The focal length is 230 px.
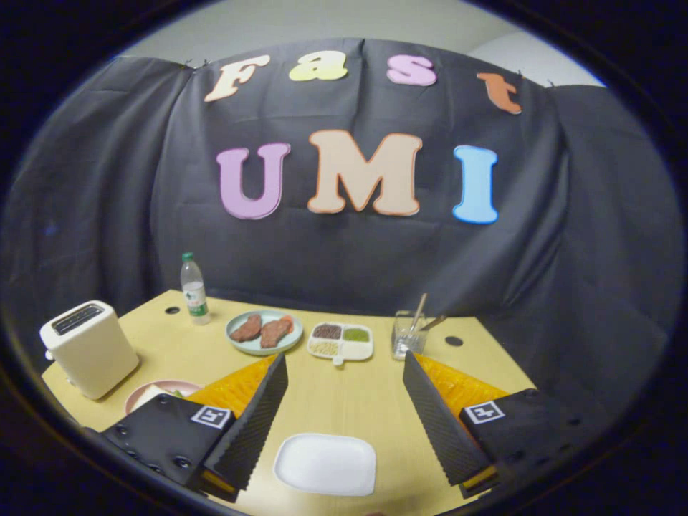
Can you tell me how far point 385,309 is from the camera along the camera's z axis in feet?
2.407

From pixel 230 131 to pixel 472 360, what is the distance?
1.095 m

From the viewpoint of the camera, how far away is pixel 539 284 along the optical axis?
594mm

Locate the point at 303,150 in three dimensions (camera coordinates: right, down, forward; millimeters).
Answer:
(-122, -371, 628)

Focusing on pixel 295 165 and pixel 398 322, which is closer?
pixel 398 322

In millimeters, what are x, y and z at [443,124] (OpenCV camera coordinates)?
(296, -470, 554)

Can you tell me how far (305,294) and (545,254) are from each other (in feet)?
2.725

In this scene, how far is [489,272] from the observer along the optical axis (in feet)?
2.035

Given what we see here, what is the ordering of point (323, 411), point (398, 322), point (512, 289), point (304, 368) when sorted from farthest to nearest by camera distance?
point (512, 289), point (398, 322), point (304, 368), point (323, 411)

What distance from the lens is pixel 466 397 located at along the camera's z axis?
7.6 cm

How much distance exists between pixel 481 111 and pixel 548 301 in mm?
774

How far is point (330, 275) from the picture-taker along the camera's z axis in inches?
28.48

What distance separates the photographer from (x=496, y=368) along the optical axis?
43.3cm

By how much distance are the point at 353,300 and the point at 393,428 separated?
48.6cm

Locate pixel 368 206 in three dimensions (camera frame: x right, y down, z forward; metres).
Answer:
(0.069, -0.169, 0.649)

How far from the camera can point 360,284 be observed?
2.358 ft

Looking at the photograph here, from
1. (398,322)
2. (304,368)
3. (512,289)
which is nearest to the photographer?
(304,368)

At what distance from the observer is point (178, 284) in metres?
0.800

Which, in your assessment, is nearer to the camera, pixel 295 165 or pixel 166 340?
pixel 166 340

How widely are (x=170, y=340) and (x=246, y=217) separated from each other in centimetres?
49.0

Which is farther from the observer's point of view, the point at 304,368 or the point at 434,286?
the point at 434,286

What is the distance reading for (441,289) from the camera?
26.72 inches

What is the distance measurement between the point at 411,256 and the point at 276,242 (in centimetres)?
41.3
